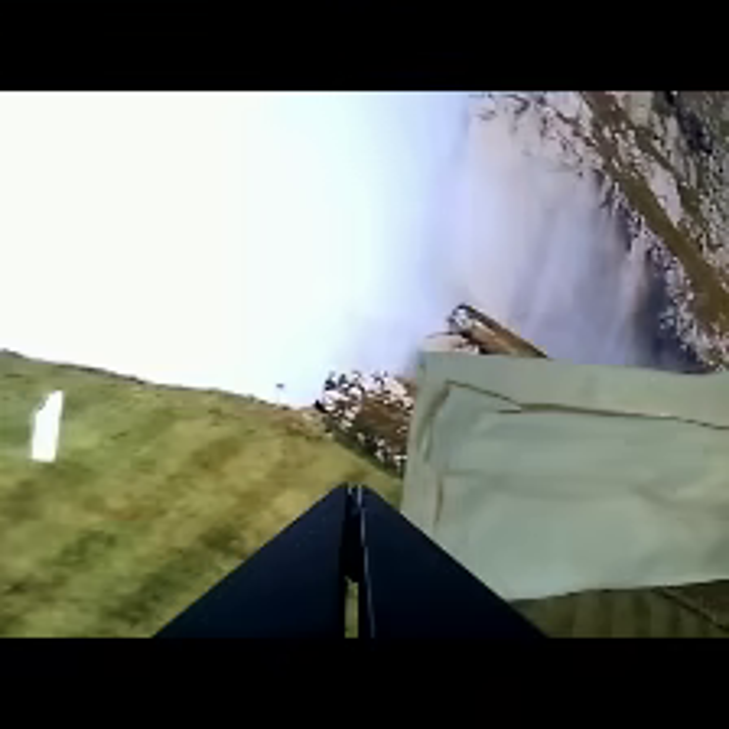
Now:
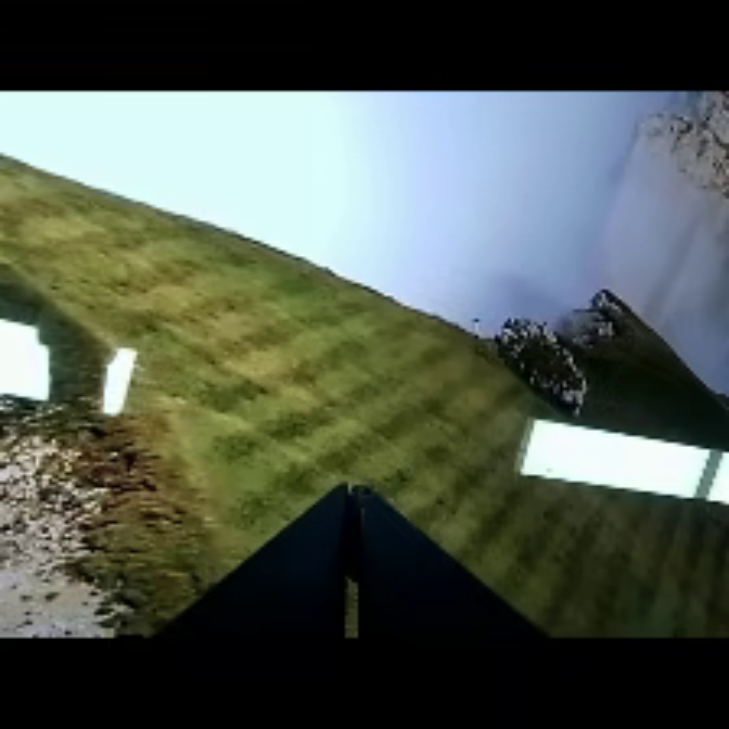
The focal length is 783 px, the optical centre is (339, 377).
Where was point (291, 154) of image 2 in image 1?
[87, 191]
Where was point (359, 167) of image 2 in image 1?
[168, 196]
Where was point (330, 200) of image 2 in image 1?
[140, 234]
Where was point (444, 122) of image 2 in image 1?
[256, 137]
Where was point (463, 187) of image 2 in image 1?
[288, 203]
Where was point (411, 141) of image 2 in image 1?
[222, 162]
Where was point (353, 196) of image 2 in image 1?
[165, 228]
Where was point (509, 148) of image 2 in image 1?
[332, 156]
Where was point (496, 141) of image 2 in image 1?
[316, 151]
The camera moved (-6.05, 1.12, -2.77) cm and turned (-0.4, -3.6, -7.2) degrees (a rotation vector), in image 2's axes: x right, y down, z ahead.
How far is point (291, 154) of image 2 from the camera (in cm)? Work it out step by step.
Match in image 1: (87, 191)
Lens distortion: small
Without the rotation = (87, 191) rotated by (0.4, 3.6, 7.2) degrees = (165, 162)
Parallax in x = 165 - 291 = -126 px
Pixels from centre = 165 - 339 = -174 px
Depth = (focal length * move right - pixels from centre * move ahead) / parallax = (783 * (-6.05) - (-174) * (-2.77)) / (-126) = (-4737.15 - 481.98) / (-126) = -5219.13 / (-126) = 41.4 cm
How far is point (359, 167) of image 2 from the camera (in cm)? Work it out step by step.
Match in image 1: (168, 196)
Lens distortion: small
Without the rotation = (168, 196) rotated by (0.4, 3.6, 7.2) degrees = (243, 175)
Parallax in x = 243 - 359 = -116 px
Pixels from centre = 243 - 339 = -96 px
Depth = (focal length * move right - pixels from centre * move ahead) / parallax = (783 * (-6.05) - (-96) * (-2.77)) / (-116) = (-4737.15 - 265.92) / (-116) = -5003.07 / (-116) = 43.1 cm
